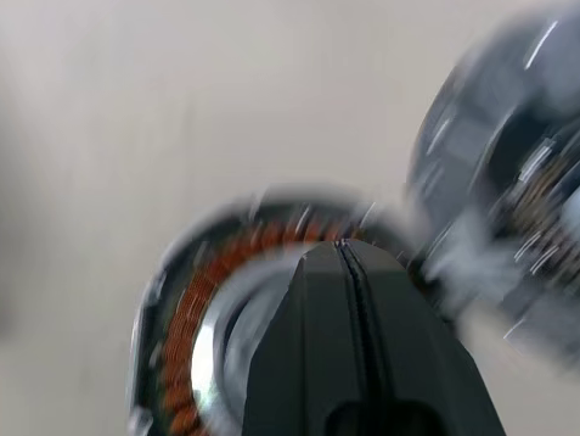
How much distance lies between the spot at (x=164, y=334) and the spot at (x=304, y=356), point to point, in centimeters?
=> 7.5 centimeters
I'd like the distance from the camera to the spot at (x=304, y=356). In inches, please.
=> 2.5 inches
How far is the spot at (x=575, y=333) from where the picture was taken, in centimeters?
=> 12.5 centimeters
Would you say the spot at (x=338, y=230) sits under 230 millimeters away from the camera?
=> yep
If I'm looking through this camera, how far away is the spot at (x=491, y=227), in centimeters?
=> 12.7 centimeters
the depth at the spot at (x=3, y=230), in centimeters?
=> 15.0 centimeters
